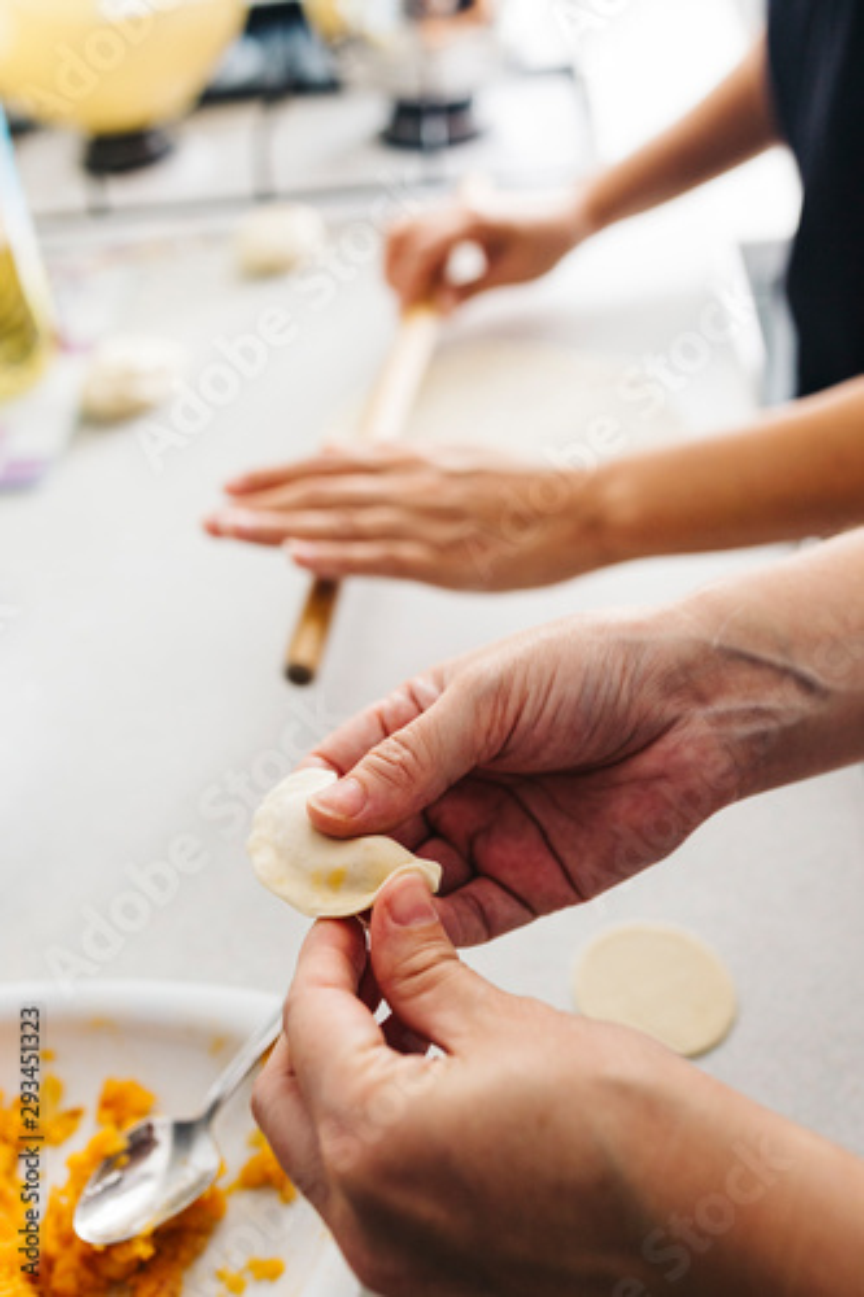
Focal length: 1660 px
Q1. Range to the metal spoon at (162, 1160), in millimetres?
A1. 560 mm

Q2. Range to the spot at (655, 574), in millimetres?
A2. 781 mm

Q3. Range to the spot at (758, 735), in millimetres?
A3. 615 mm

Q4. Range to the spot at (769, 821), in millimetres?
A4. 682 mm

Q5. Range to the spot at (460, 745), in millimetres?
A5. 585 mm

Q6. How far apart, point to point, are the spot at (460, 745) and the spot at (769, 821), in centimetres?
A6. 16.5 cm

